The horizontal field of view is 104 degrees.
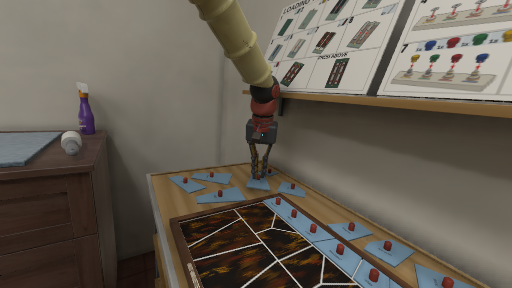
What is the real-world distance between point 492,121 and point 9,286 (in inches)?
48.02

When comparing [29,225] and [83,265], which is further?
[83,265]

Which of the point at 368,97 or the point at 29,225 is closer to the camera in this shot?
the point at 368,97

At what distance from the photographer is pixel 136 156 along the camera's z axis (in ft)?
3.783

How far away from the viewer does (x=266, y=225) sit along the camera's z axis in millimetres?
445

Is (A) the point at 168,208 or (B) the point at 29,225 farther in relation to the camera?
(B) the point at 29,225

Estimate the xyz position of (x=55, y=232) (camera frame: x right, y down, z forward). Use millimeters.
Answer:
(-590, 260, 596)

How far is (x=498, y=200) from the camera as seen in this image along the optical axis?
0.352 metres

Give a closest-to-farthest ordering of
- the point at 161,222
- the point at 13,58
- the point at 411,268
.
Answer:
the point at 411,268 < the point at 161,222 < the point at 13,58

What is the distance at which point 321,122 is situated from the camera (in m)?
0.665

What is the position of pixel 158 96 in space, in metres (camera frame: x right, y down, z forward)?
(-0.547, -0.267, 1.137)

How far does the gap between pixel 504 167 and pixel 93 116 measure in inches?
51.08

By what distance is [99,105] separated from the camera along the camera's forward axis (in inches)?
39.76

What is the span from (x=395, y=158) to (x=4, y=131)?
143.9 centimetres

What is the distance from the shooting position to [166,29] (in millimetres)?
1079

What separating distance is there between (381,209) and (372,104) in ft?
0.998

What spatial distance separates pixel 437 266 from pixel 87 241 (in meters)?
0.923

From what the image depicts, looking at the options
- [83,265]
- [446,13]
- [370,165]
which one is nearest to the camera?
[446,13]

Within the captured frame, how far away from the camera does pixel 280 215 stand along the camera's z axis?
18.90 inches

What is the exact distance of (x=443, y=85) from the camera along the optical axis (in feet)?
0.954

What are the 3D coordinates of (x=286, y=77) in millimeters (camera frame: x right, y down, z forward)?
(88, -191, 584)

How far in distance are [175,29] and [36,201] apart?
0.965m

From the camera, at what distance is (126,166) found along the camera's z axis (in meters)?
1.139
